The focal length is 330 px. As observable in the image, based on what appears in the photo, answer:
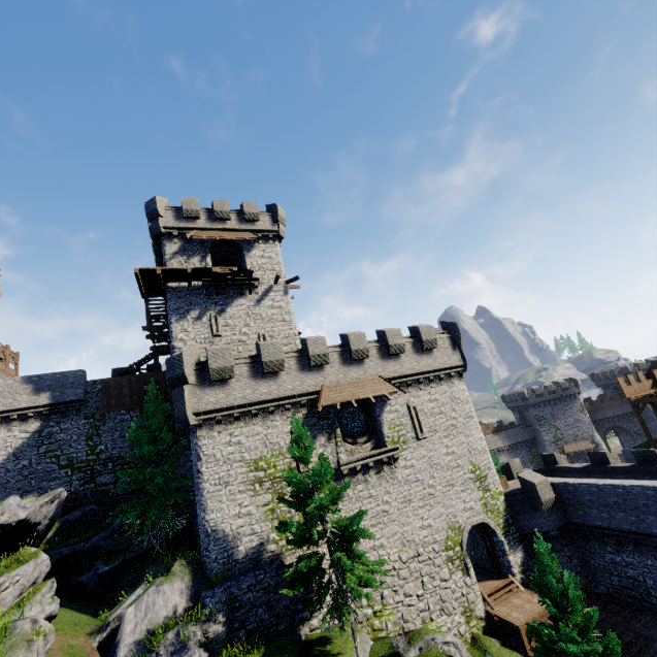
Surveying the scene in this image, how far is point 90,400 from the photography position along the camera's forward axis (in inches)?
1094

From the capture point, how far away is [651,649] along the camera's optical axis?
16.5 metres

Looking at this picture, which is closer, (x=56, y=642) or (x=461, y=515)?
(x=56, y=642)

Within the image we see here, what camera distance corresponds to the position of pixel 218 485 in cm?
1731

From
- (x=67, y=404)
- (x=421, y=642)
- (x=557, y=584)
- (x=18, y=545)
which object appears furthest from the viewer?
(x=67, y=404)

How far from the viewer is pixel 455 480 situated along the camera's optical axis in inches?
875

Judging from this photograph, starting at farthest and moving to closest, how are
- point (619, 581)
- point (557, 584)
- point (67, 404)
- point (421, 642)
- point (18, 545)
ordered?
1. point (67, 404)
2. point (619, 581)
3. point (18, 545)
4. point (421, 642)
5. point (557, 584)

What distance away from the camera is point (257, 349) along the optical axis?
20679 millimetres

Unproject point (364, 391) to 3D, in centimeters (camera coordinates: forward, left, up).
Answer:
(2122, -232, -407)

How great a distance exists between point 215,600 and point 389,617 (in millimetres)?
8955

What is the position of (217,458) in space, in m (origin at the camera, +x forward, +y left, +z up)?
(17.75, 5.99, -7.00)

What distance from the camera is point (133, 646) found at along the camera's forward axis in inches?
540

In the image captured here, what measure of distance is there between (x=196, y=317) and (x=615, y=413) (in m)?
80.2

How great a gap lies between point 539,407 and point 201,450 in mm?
68589

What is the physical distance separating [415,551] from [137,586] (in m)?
15.2

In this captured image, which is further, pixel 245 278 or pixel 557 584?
pixel 245 278

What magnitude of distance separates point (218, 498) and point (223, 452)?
7.38 ft

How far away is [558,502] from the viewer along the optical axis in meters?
22.9

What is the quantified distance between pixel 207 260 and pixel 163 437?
14092 mm

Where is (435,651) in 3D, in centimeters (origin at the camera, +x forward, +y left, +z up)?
(1404, -456, -1375)

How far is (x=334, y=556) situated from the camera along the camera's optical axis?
13.7 meters

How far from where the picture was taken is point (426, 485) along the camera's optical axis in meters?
21.4

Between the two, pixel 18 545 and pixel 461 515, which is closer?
pixel 18 545
